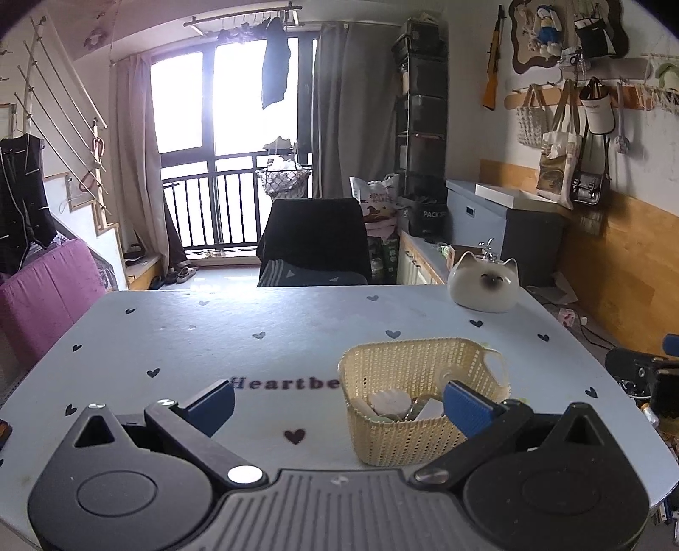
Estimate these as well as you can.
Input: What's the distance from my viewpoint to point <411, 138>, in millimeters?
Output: 1880 mm, roughly.
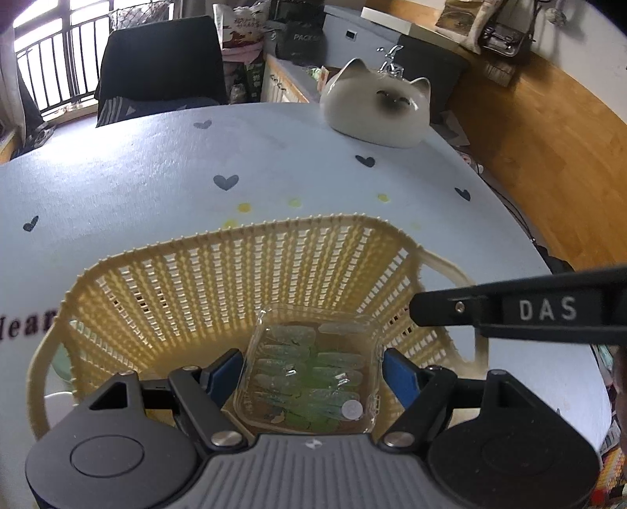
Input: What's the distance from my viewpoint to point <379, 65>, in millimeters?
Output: 834 mm, roughly.
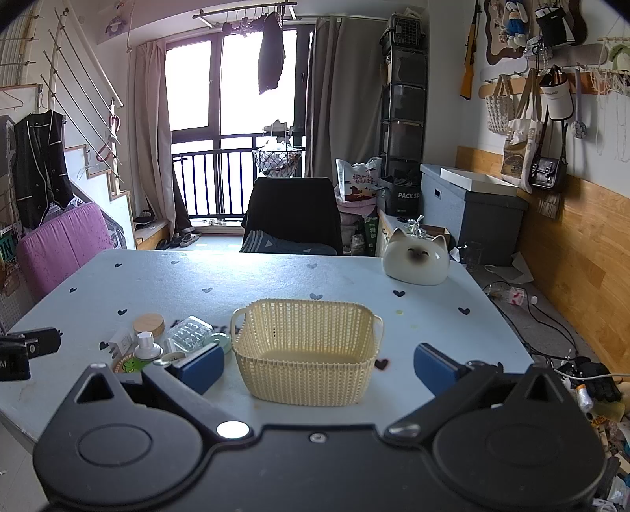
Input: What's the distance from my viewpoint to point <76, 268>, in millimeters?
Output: 1285 mm, roughly.
